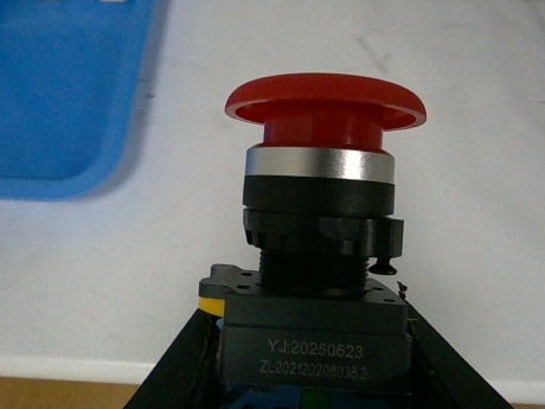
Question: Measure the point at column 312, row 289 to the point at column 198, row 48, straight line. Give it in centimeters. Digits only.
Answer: 33.5

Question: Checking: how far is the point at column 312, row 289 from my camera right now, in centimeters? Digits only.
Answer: 8.2

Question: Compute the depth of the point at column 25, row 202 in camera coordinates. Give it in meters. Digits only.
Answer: 0.305

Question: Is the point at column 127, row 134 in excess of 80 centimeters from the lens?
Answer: No

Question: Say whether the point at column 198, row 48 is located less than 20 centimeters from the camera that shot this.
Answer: No

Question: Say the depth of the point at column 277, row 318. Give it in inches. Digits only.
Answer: 3.0

